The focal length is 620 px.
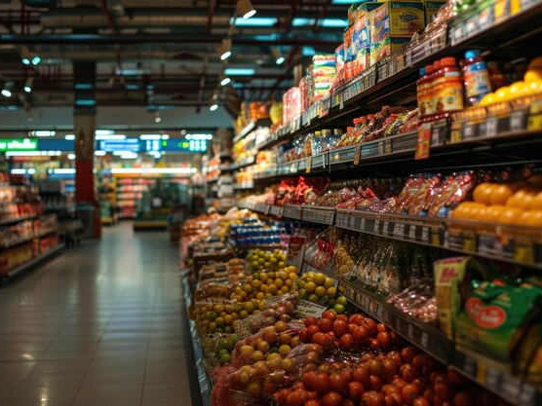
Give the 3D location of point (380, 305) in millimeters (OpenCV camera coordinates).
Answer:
(477, 445, 2687)

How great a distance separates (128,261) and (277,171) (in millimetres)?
7178

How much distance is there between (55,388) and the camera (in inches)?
178

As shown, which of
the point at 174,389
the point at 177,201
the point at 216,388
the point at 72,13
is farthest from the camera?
the point at 177,201

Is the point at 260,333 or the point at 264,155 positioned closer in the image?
the point at 260,333

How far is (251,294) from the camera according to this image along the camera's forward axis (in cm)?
476

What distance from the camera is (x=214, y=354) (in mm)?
3720

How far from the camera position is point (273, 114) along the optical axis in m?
8.27

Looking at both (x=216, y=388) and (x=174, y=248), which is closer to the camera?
(x=216, y=388)

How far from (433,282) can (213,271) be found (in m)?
3.74

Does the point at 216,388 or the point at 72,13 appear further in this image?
the point at 72,13

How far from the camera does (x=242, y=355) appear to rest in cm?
307

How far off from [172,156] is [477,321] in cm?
3335

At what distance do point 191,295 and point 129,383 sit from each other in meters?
1.98

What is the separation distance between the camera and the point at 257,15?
1119cm

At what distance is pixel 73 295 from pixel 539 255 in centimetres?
792

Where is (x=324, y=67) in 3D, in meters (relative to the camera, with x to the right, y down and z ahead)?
(0.41, -1.05, 4.80)

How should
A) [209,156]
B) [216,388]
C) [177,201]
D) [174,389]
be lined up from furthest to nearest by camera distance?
[177,201] > [209,156] > [174,389] > [216,388]

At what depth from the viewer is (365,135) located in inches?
138

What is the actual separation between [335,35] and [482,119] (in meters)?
10.4

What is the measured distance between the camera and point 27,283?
32.2 feet

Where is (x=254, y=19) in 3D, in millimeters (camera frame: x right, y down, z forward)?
(-304, -3462, 11691)

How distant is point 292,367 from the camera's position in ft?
9.24
